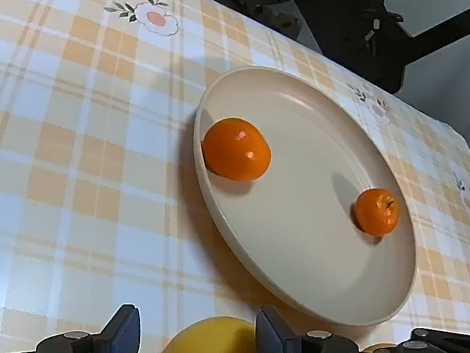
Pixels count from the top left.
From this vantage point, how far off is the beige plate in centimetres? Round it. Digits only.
28
